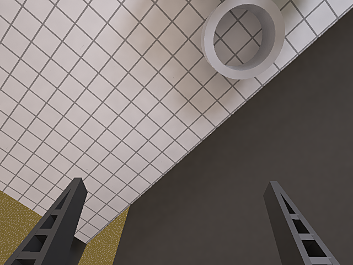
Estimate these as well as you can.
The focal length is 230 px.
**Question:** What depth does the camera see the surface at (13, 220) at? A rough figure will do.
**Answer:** about 150 centimeters

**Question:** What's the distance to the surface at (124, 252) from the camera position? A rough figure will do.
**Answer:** about 51 centimeters

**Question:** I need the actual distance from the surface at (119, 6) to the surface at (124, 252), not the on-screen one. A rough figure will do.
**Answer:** about 48 centimeters

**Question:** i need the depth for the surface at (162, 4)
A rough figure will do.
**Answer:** about 31 centimeters

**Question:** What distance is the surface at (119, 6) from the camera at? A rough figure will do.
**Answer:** about 31 centimeters

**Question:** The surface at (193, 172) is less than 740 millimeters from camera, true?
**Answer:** yes

